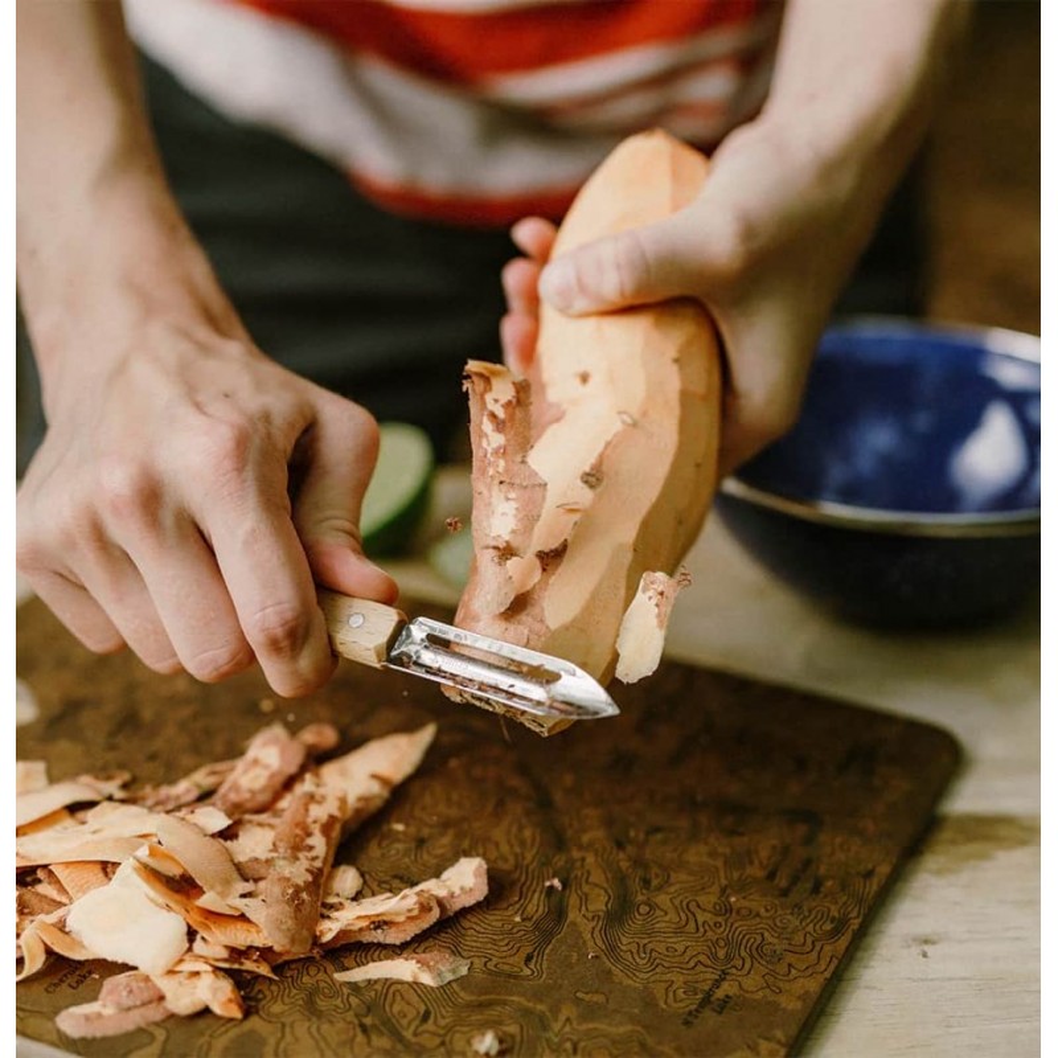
Width of the peeled sweet potato please.

about 6.9 centimeters

Next: overall length of the peeled sweet potato.

about 16.6 centimeters

what is distance between the peeled sweet potato at (593, 439) and the blue ceramic bowl at (903, 478)

about 22.5 centimeters

Which one's further back, the peeled sweet potato or the blue ceramic bowl?

the blue ceramic bowl

